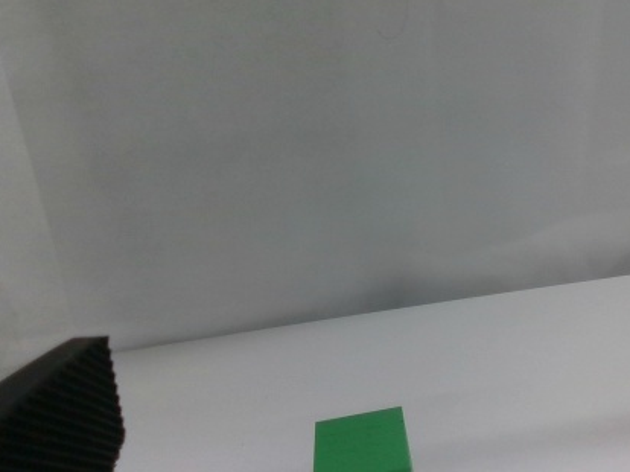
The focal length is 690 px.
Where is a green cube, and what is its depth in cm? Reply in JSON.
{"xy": [361, 439], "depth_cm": 37.9}
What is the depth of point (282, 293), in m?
0.621
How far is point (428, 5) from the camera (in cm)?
54.5
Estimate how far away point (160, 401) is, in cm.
53.4
